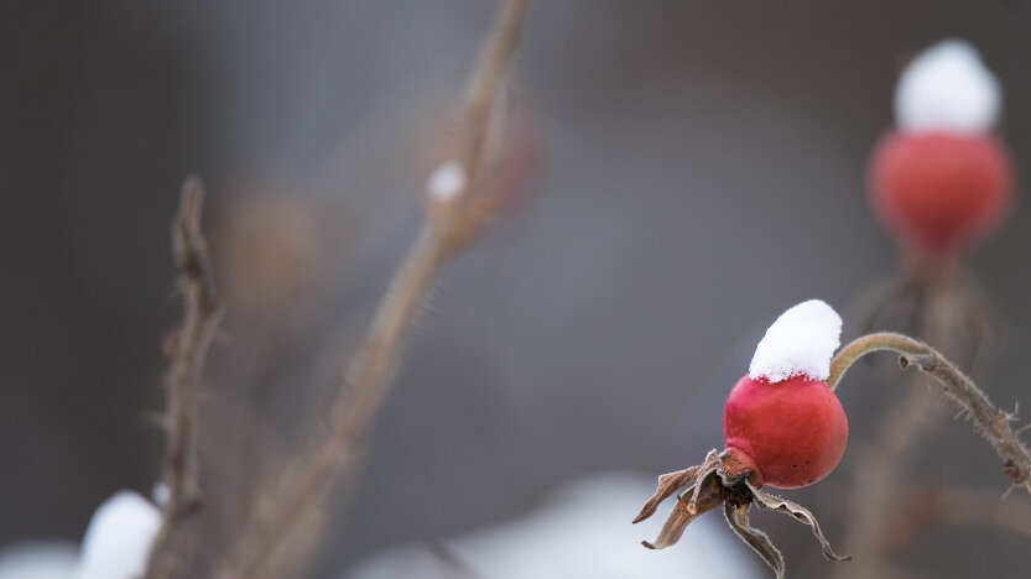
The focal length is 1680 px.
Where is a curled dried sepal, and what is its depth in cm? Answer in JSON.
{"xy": [735, 509], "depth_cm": 17.1}
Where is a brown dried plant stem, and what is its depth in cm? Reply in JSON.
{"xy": [1025, 469], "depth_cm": 16.4}
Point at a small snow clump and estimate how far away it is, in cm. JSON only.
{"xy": [110, 566], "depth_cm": 20.6}
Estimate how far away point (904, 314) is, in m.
0.28
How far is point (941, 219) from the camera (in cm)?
27.8
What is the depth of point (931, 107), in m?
0.28
